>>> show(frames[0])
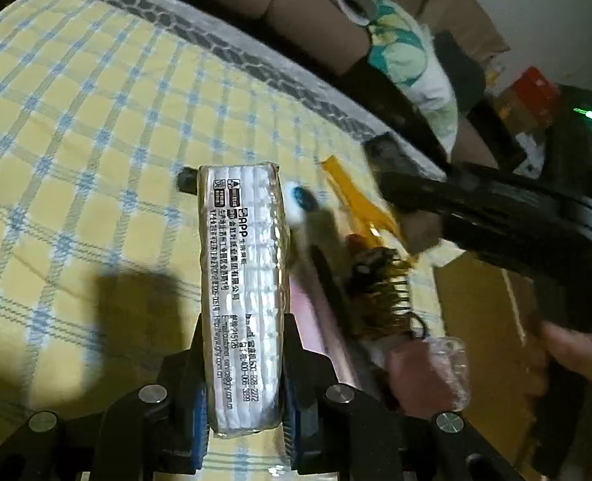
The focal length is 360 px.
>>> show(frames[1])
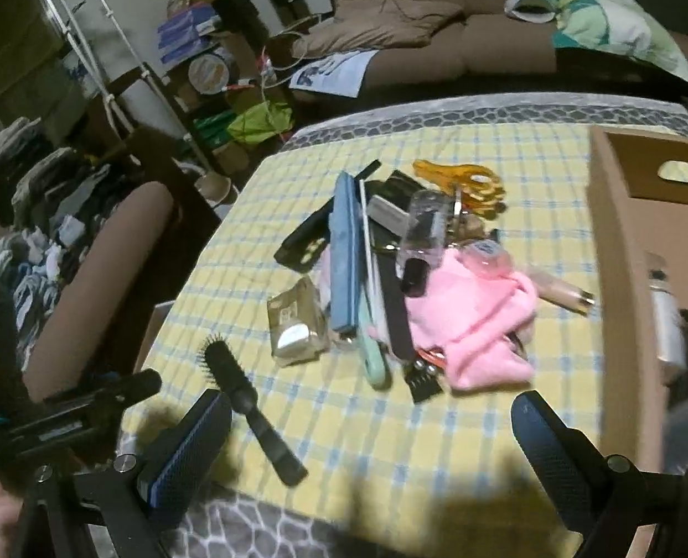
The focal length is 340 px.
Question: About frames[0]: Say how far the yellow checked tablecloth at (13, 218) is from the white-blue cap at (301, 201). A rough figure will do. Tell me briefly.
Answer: 210mm or so.

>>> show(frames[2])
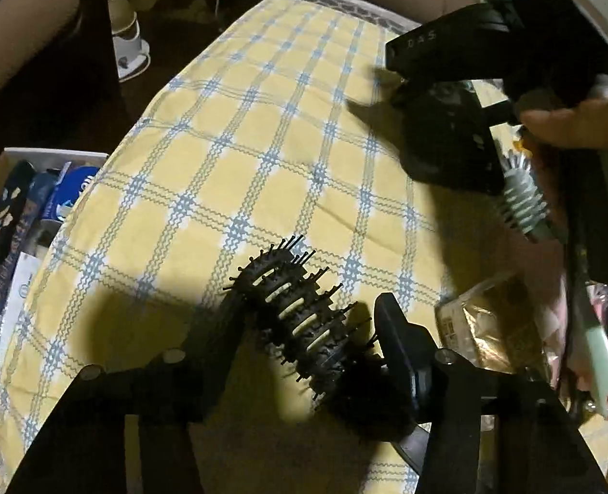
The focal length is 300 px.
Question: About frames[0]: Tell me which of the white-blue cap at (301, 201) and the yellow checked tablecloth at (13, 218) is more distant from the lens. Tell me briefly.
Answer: The white-blue cap lies farther out.

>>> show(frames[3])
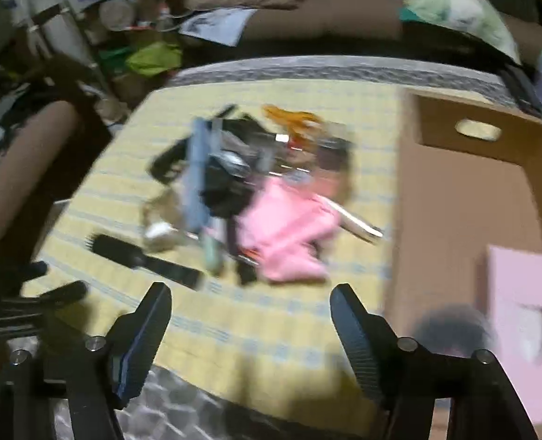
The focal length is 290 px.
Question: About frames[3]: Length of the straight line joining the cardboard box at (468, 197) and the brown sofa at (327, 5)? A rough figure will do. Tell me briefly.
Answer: Straight line: 973mm.

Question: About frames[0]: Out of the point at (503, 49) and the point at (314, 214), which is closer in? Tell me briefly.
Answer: The nearer one is the point at (314, 214).

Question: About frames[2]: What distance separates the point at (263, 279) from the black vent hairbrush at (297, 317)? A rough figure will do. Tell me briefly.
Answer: approx 20mm

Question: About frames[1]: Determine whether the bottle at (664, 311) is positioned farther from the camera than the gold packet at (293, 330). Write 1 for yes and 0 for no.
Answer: 0

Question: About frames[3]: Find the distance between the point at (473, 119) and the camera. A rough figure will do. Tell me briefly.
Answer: That's 300mm.

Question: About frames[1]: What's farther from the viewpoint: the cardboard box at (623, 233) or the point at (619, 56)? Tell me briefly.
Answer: The point at (619, 56), by depth.

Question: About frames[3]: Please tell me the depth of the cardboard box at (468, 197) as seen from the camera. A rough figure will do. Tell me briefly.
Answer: Roughly 305mm.

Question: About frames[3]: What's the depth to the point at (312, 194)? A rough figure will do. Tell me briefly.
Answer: 301mm or so.

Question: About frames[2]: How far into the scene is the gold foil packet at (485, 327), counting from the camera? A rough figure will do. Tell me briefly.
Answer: 121mm.

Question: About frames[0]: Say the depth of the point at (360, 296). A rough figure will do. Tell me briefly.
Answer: 271mm from the camera.

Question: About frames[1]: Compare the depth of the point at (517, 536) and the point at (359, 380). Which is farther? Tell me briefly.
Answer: The point at (359, 380) is the more distant one.

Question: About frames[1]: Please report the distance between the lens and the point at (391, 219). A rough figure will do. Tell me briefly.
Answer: 312mm.

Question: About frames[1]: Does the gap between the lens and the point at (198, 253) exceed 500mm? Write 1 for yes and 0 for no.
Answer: 1

